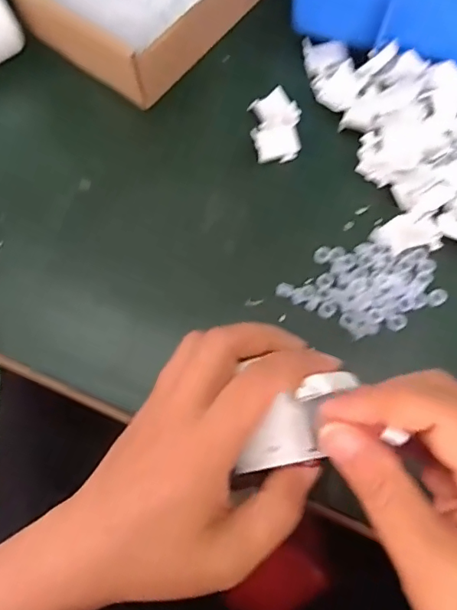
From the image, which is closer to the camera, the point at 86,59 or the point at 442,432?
the point at 442,432

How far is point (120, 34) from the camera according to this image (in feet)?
1.132

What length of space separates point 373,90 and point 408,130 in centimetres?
4.6

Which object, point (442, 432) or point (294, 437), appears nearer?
point (442, 432)

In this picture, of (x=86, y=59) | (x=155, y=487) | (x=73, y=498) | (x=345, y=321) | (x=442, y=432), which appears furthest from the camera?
(x=86, y=59)

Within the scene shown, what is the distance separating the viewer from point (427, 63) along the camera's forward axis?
33.5 cm

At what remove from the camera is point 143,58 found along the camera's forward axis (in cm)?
31.6

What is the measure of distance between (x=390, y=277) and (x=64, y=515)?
22.9cm

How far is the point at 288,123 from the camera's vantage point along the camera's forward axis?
1.113 feet

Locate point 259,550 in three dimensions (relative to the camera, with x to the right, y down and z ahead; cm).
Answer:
(1.3, 10.7, 21.9)

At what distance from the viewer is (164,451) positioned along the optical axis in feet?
0.755

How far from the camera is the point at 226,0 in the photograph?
341 mm

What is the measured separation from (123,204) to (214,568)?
0.277 m

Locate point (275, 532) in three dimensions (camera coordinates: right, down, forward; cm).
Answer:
(2.0, 10.0, 22.2)

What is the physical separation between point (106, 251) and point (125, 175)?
6.4 cm

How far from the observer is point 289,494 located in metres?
0.229

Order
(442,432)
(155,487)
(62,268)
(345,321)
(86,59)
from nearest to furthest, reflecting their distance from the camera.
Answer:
(442,432) → (155,487) → (345,321) → (86,59) → (62,268)

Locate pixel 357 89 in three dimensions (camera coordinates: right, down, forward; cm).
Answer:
(8.9, -15.0, 33.6)

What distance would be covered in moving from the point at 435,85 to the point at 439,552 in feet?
0.937

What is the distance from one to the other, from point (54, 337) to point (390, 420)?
0.956 feet

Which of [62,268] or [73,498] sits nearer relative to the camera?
[73,498]

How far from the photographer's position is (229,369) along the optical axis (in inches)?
9.32

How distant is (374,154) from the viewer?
31.5 centimetres
